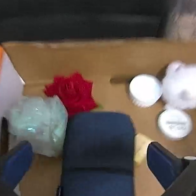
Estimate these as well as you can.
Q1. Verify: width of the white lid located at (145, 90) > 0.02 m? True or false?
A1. True.

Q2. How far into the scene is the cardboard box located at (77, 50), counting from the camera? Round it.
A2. About 0.27 m.

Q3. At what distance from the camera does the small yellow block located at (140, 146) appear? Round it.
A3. About 0.24 m.

